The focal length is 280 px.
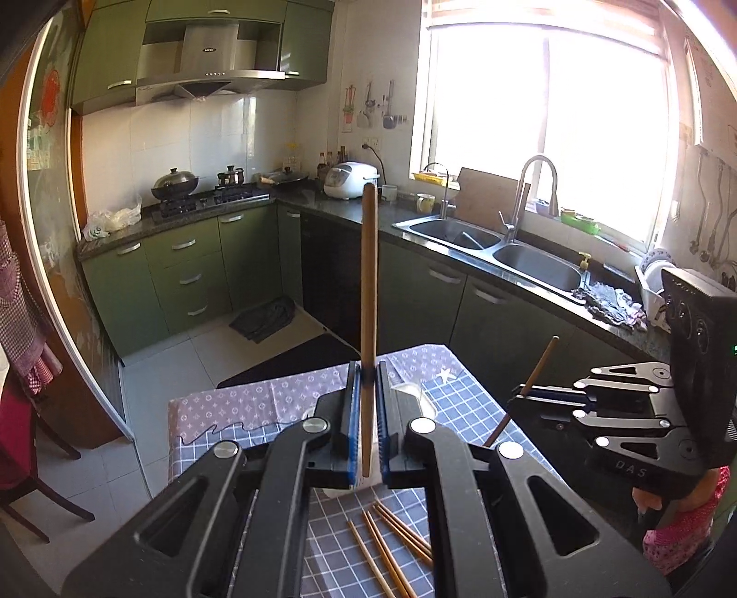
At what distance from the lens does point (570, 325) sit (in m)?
0.673

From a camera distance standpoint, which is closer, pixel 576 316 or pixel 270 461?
pixel 270 461

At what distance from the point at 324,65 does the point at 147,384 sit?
95.22 inches

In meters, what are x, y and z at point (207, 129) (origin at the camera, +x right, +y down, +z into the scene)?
(-1.132, -1.232, 1.519)

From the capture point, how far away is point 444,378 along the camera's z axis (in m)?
0.556

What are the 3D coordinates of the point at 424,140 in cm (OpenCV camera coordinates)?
(35.4, -97.4, 148.7)

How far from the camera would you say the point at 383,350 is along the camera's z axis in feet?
4.587

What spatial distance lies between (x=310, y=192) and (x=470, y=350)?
139.0 centimetres

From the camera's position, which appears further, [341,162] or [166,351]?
[341,162]

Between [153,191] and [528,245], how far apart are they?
6.720ft

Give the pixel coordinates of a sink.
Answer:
[507, 258]

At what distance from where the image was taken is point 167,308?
1.409m

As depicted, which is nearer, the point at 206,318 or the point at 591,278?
the point at 591,278

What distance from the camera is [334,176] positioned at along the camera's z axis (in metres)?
1.552

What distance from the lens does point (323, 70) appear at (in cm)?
153.3

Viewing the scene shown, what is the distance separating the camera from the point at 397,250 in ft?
3.574

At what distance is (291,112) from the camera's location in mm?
1908

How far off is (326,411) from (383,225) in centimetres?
114.0
